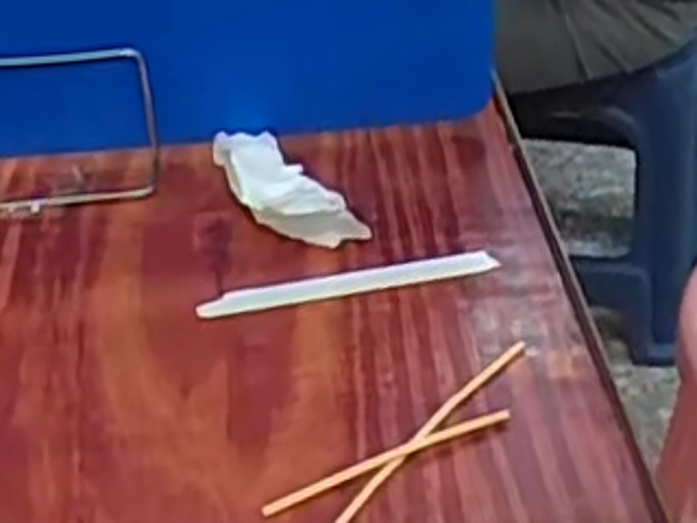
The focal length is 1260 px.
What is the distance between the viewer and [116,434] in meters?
0.605

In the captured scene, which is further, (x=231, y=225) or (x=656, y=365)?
(x=656, y=365)

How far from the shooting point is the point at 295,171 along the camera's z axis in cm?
74.8

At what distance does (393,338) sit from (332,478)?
0.341 ft

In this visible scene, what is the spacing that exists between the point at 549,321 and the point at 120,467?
23.2 cm

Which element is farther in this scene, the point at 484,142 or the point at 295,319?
the point at 484,142

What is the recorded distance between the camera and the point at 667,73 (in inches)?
53.21

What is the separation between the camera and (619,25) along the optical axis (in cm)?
126.5

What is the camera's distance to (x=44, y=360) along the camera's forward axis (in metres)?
0.664

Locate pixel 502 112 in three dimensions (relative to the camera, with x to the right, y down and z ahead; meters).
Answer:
(0.099, -0.096, 0.813)

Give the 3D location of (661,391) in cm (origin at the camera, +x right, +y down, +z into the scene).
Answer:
(36.8, 15.2, 151.6)

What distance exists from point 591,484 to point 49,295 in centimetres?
31.5

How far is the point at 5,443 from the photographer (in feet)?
1.962

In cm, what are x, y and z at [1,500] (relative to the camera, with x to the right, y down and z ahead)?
(-15.5, 10.6, 56.3)

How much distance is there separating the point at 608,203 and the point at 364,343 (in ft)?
4.018

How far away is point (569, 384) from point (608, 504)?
7.4cm

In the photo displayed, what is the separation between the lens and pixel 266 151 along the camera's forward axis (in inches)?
29.76

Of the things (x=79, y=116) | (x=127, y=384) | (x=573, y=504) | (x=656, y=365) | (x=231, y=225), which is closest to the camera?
(x=573, y=504)

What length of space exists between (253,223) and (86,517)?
22.7cm

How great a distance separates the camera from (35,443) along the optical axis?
0.599 m

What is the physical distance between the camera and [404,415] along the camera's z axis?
61.1 cm

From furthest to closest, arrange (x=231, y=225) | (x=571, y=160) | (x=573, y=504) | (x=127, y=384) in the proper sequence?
1. (x=571, y=160)
2. (x=231, y=225)
3. (x=127, y=384)
4. (x=573, y=504)

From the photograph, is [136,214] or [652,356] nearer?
[136,214]
